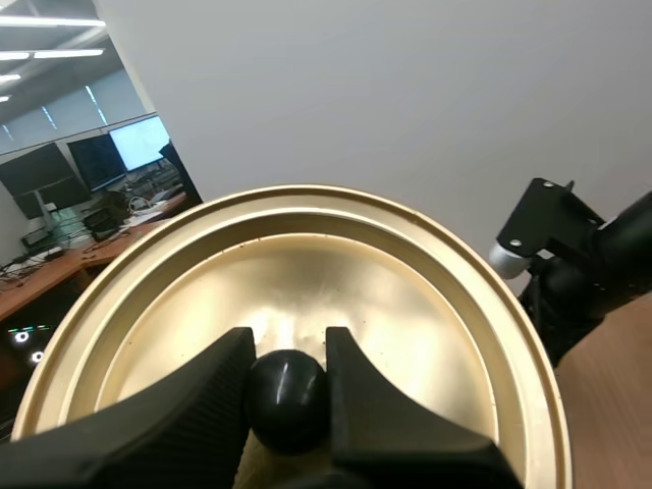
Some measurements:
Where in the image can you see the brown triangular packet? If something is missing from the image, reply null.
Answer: null
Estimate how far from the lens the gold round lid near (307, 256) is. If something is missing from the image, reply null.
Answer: It's 16.1 centimeters away.
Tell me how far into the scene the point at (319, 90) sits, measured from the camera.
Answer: That's 55.3 centimeters.
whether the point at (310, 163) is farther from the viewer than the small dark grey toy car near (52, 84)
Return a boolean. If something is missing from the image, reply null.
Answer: null
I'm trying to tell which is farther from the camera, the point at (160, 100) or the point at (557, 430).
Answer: I think the point at (160, 100).
